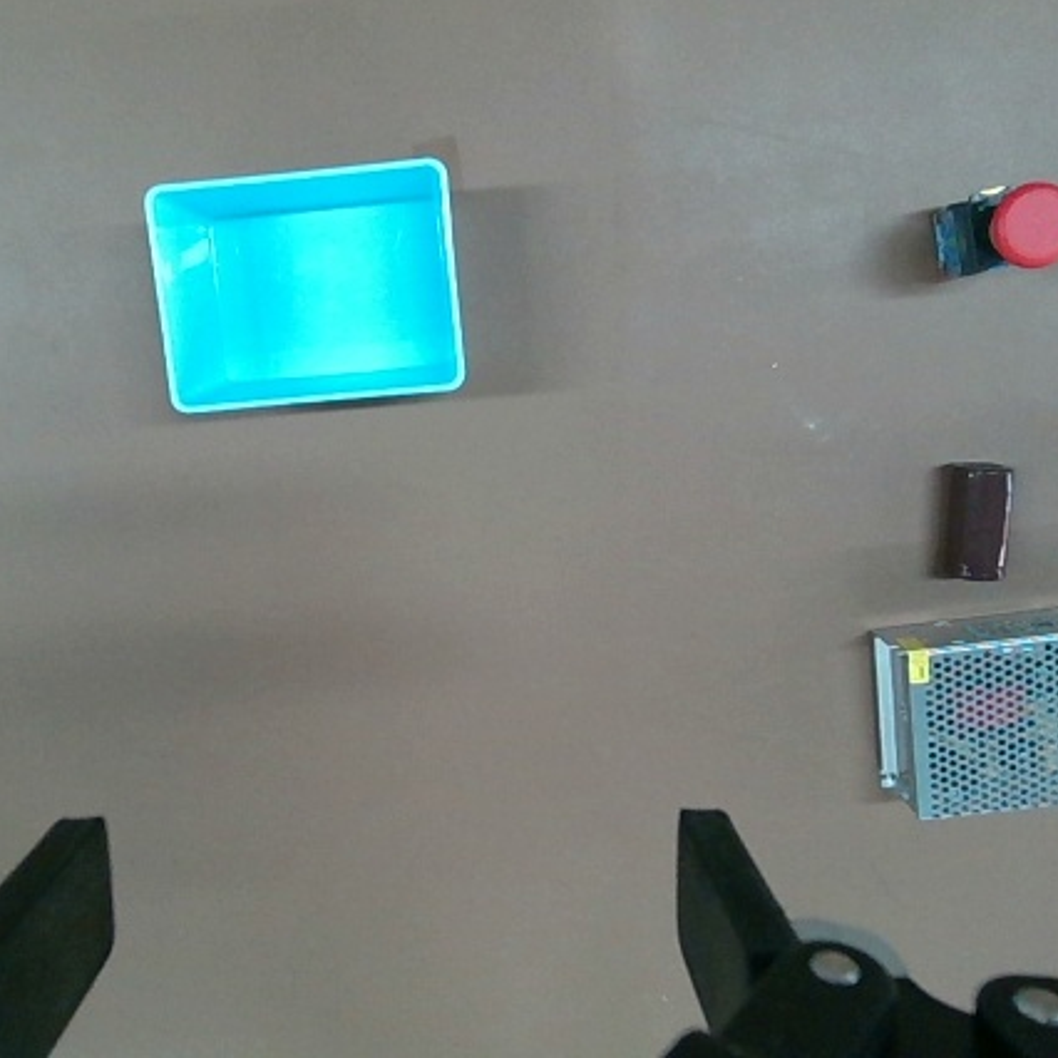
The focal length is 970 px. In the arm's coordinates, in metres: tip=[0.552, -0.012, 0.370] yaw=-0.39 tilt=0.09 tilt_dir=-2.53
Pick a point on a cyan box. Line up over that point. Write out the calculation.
Cyan box: at (309, 284)
Spot straight below the gripper: (476, 470)
Gap right in the image ≈ -0.090 m
Gap up in the image ≈ 0.105 m
Image right, in the arm's axes = (cos(yaw), sin(yaw)) = (cos(-0.39), sin(-0.39)) = (0.925, -0.380)
Image up, in the arm's axes = (-sin(yaw), cos(yaw)) = (0.380, 0.925)
Move = gap right × image right + gap up × image up = -0.090 × (0.925, -0.380) + 0.105 × (0.380, 0.925) = (-0.043, 0.131) m
Target = tip + move = (0.552, -0.012) + (-0.043, 0.131) = (0.509, 0.119) m
Length of the move = √((-0.043)² + 0.131²) = 0.138 m
Lined up before moving (within 0.02 m)? 0.138 ≥ 0.02, so no
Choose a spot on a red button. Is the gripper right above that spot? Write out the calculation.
Red button: at (1021, 229)
Spot straight below the gripper: (476, 470)
Gap right in the image ≈ 0.255 m
Gap up in the image ≈ 0.120 m
Image right, in the arm's axes = (cos(yaw), sin(yaw)) = (cos(-0.39), sin(-0.39)) = (0.925, -0.380)
Image up, in the arm's axes = (-sin(yaw), cos(yaw)) = (0.380, 0.925)
Move = gap right × image right + gap up × image up = 0.255 × (0.925, -0.380) + 0.120 × (0.380, 0.925) = (0.281, 0.014) m
Target = tip + move = (0.552, -0.012) + (0.281, 0.014) = (0.833, 0.002) m
Length of the move = √(0.281² + 0.014²) = 0.281 m
Lined up (within 0.02 m)? 0.281 ≥ 0.02, so no
